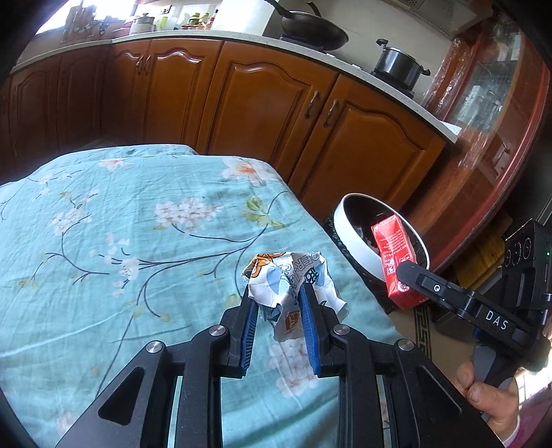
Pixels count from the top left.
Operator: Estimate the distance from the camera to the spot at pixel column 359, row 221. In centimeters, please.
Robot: about 42.8cm
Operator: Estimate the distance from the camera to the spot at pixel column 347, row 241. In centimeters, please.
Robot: about 29.6cm
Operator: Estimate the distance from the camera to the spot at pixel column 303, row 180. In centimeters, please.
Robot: about 80.7cm
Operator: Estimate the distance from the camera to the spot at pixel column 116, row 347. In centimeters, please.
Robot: about 11.3cm
